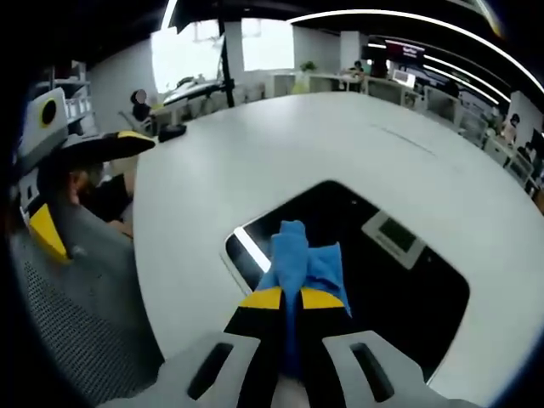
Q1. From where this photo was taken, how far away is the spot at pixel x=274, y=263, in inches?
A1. about 4.8 in

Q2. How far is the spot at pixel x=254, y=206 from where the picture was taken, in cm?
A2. about 20.6 cm

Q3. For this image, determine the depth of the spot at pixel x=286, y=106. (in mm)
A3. about 555 mm

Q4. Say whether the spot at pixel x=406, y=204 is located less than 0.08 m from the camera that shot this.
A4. no

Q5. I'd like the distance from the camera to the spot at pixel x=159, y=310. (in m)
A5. about 0.116 m

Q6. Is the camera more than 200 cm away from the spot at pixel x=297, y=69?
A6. yes

